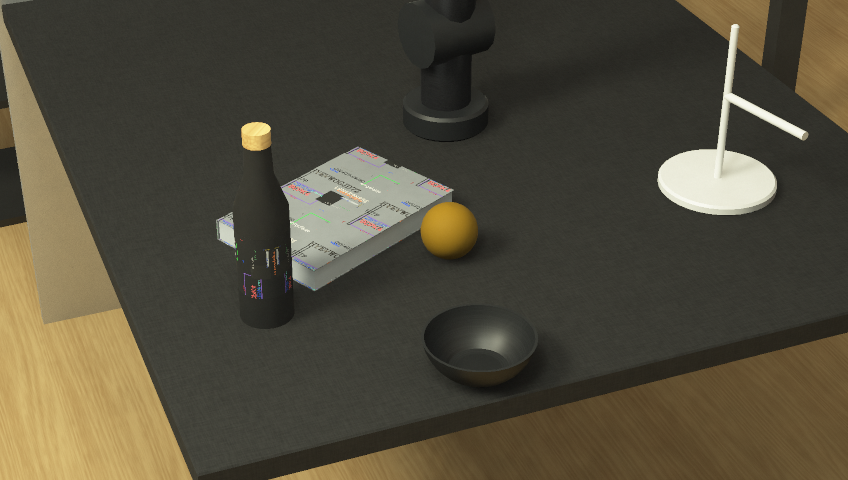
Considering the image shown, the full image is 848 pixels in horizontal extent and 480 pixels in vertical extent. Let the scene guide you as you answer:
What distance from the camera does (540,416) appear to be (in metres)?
2.553

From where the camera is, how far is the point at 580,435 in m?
2.513

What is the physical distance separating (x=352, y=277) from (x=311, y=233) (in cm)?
7.5

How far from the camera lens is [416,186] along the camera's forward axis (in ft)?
6.318

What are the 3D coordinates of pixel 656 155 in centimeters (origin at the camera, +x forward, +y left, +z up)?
(204.9, -30.1, 11.0)

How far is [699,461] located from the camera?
2.460 m

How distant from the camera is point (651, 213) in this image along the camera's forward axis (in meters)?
1.928

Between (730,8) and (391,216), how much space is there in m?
2.251

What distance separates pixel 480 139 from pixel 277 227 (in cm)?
49.6

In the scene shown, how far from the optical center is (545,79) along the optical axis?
7.326 feet

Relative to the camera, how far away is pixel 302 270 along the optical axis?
1.787m

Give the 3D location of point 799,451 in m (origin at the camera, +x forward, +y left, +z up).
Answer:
(2.481, -0.589, -0.332)

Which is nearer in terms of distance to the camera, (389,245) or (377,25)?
(389,245)

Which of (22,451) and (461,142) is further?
(22,451)

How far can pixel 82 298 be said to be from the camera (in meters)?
2.767

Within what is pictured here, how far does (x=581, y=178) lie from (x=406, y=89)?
33.2cm

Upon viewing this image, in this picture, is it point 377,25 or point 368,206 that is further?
point 377,25
